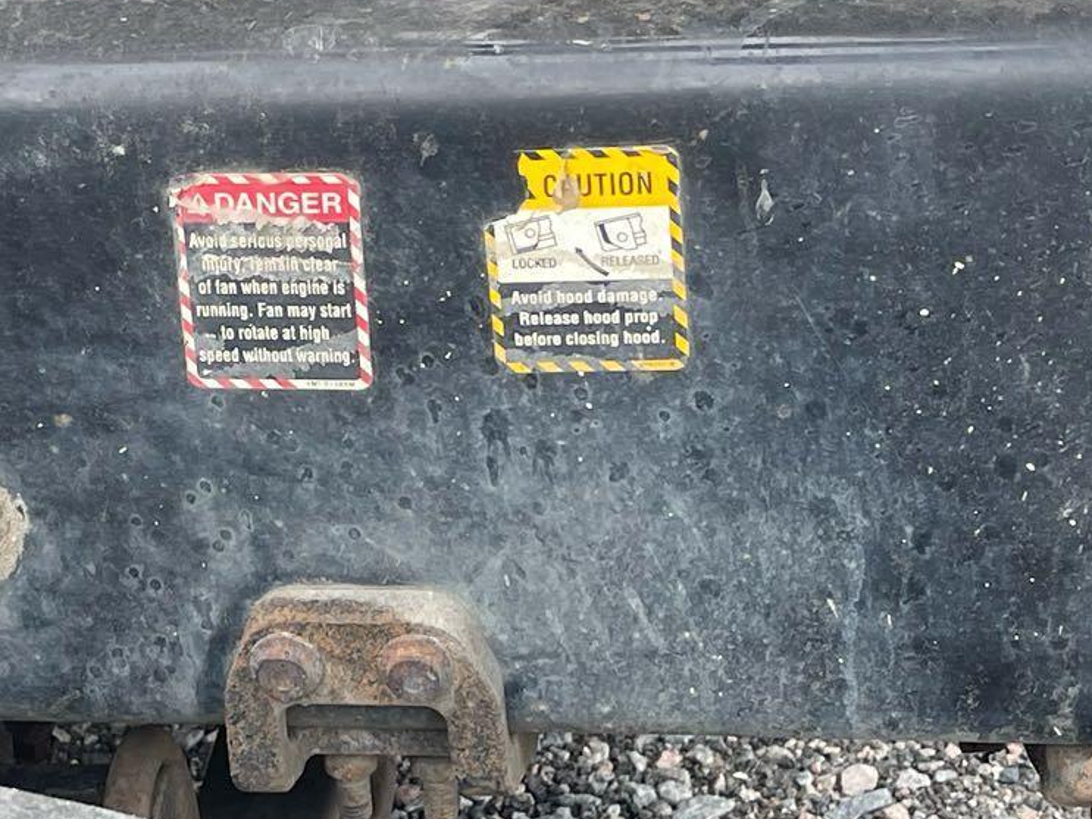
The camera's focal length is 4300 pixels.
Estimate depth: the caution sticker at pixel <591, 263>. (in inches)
63.5
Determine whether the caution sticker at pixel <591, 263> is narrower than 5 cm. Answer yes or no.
no
